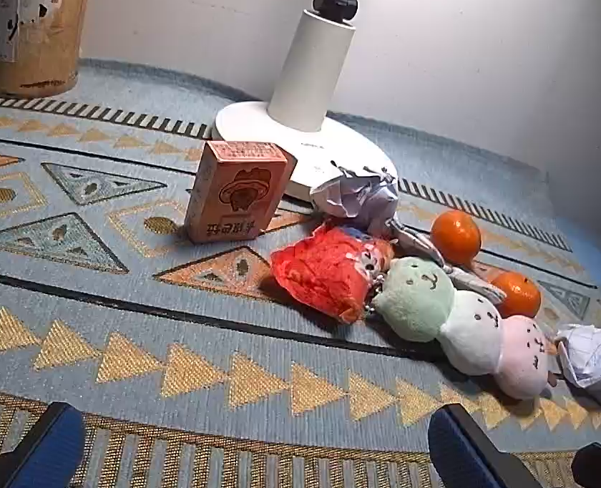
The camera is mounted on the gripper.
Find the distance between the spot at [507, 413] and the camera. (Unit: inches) 8.4 in from the camera.
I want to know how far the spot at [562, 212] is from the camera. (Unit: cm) About 54.5 cm from the camera.
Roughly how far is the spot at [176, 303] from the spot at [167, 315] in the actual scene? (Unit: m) Somewhere around 0.010 m.
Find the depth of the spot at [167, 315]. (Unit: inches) Approximately 7.5 in.
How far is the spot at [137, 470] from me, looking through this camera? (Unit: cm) I'd estimate 13.0 cm.
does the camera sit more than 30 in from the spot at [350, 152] no
